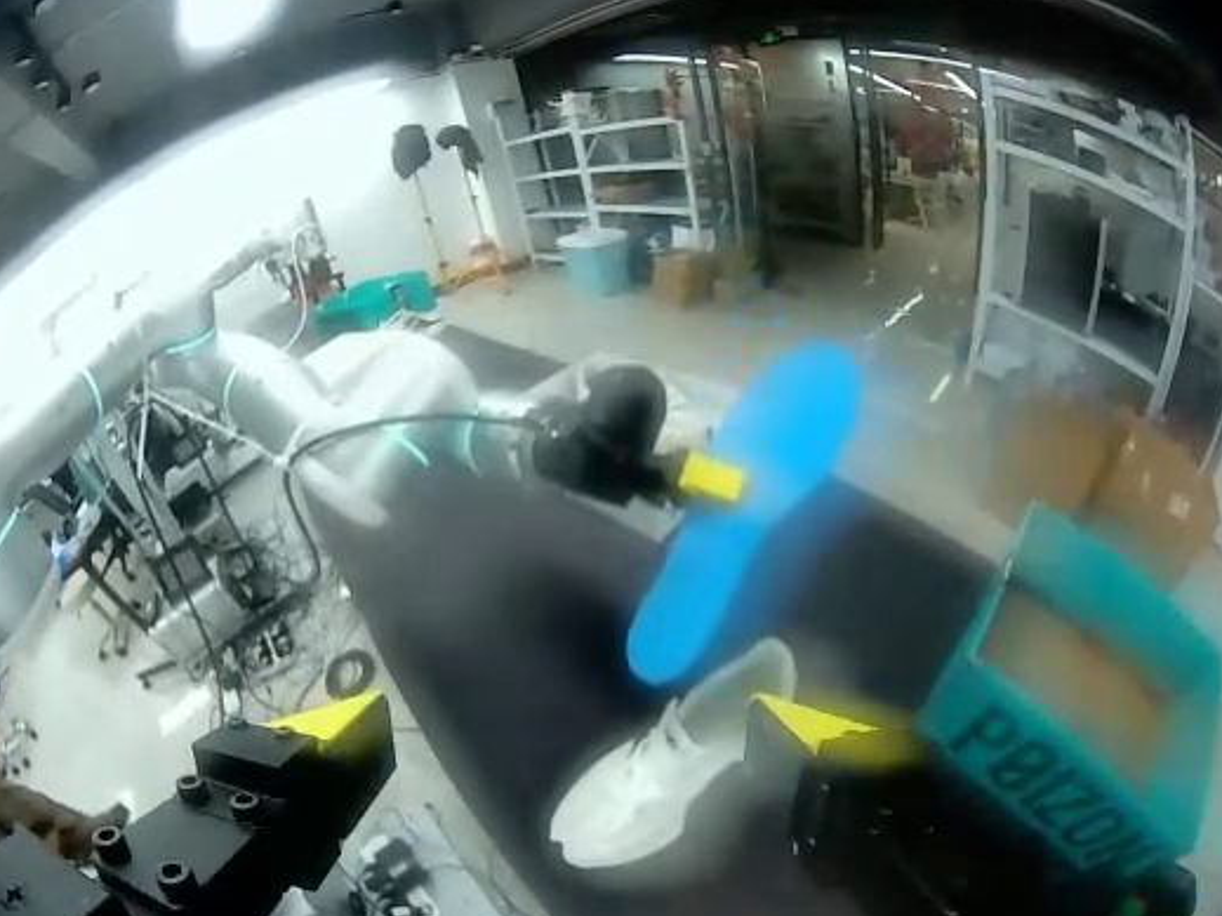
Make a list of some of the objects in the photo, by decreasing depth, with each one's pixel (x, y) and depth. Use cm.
1. light blue storage bin: [599, 260], 354.1 cm
2. cardboard box: [681, 279], 315.3 cm
3. teal box: [366, 304], 160.8 cm
4. white shoe: [639, 797], 36.8 cm

